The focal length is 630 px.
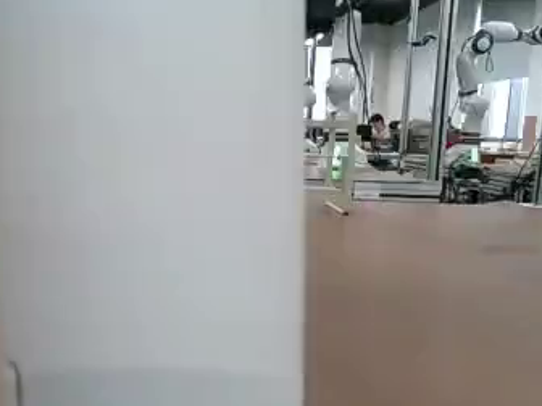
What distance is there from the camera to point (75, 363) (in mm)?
95

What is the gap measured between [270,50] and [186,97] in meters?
0.016

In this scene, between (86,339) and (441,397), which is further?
(441,397)

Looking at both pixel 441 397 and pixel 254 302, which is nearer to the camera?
pixel 254 302

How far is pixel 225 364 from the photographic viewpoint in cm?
10.0

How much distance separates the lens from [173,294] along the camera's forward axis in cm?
9.6

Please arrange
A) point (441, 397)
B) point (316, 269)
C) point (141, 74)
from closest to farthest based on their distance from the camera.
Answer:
point (141, 74) < point (441, 397) < point (316, 269)

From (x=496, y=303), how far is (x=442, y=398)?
23.6 centimetres

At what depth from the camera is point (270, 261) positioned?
10.5 cm

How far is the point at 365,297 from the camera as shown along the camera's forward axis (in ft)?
1.798

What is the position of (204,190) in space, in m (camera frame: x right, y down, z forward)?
(-0.010, -0.002, 0.096)

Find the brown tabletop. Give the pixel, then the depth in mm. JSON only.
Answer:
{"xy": [437, 343], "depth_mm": 431}

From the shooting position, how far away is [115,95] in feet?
0.298

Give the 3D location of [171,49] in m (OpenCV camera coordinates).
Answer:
(-0.015, -0.022, 0.092)

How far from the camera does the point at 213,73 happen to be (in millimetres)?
95

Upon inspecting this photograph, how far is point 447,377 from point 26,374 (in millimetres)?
316

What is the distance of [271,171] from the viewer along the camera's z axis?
103 mm

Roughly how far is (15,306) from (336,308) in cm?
42.5
